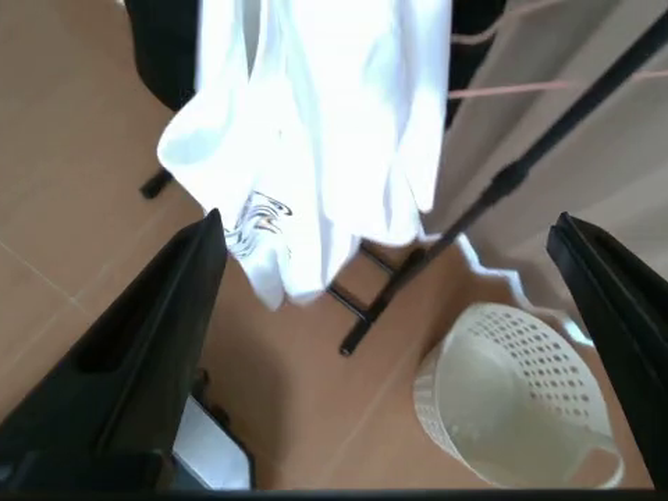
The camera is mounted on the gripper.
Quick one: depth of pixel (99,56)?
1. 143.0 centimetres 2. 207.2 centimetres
1.
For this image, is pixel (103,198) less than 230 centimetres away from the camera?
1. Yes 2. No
1.
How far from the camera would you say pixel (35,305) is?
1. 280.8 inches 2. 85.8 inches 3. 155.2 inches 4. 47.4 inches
4.
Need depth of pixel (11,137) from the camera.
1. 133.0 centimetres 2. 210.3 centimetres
1.
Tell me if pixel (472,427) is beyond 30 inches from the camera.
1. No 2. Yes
2.
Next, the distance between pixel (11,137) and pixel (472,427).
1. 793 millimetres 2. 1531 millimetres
2.
